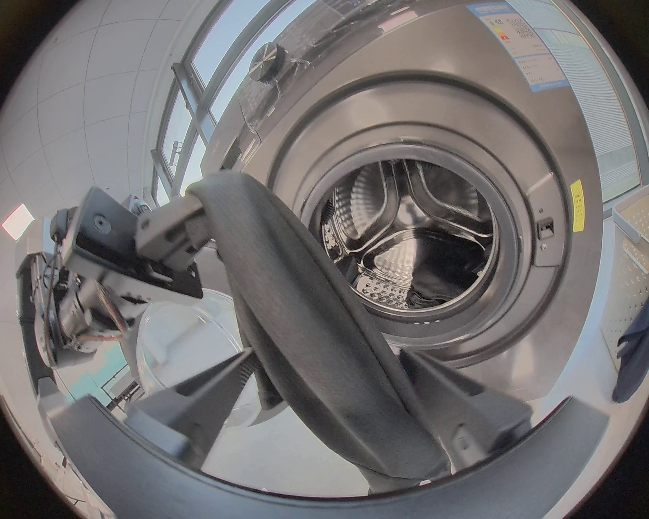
Checking: how far is the open drum located at 405,256 from my camera right now? roughly 0.517 metres
What's the depth to point 443,285? roughly 0.330 metres
In this photo, does point 222,302 lie less than 0.2 metres from the point the shot was taken from? no
closest to cam between point 221,286 and point 457,154? point 457,154
What is the distance between the camera and point 478,340? roughly 0.203 metres
distance from the open drum located at 405,256 to point 351,203? roughly 0.236 metres
Please report the distance between the lens and point 372,253. roughly 0.579 metres
What's the depth of point 351,203 in this frame? roughly 0.538 metres
